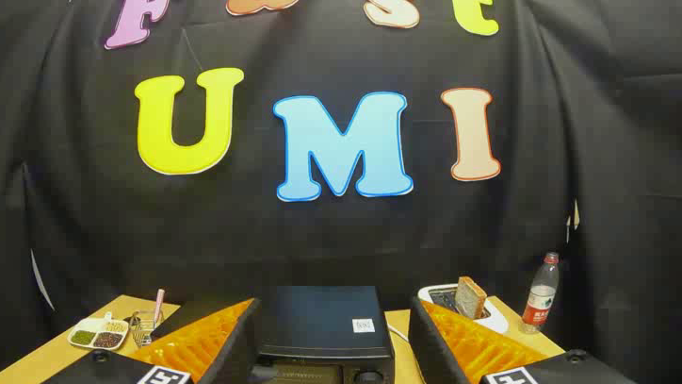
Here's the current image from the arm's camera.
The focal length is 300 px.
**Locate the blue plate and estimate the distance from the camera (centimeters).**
I don't see the blue plate anywhere in the frame.

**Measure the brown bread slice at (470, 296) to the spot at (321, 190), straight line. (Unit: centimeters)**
From the brown bread slice at (470, 296) to the spot at (321, 190) it is 45.2cm.

